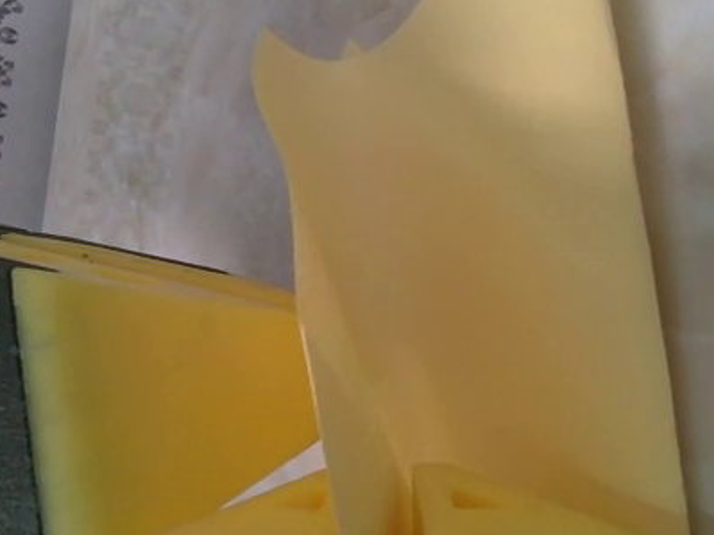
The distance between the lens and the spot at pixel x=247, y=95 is 201 mm.
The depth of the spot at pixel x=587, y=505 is 89 mm.
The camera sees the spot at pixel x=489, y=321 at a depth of 104 mm.
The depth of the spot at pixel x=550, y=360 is 95 mm.
